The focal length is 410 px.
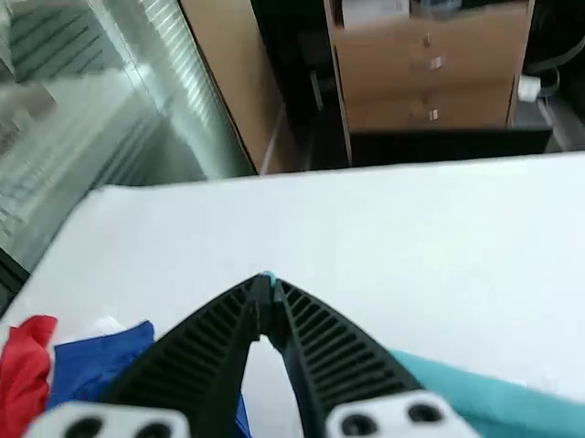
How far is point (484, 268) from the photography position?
435 mm

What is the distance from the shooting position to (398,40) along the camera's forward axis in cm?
132.3

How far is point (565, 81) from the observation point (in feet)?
5.986

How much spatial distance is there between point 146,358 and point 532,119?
1485mm

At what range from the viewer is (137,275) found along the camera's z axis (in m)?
0.532

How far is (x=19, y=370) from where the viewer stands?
445 mm

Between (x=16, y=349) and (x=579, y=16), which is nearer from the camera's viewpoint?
(x=16, y=349)

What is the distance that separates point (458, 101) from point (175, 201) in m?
1.087

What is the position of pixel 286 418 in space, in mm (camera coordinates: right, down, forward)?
(-6, 180, 371)

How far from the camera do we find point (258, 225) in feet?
1.802

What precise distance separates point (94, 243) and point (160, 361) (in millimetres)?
572

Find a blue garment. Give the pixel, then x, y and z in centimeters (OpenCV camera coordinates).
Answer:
(58, 366), at (-24.5, 15.7, 43.4)

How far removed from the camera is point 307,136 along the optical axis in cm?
203.5

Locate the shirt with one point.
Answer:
[484,393]

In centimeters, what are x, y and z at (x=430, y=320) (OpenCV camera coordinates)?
(13.4, 10.2, 40.6)

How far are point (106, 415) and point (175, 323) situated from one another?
418 millimetres

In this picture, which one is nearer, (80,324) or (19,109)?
(80,324)

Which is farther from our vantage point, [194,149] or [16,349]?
[194,149]

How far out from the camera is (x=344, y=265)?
0.474 m
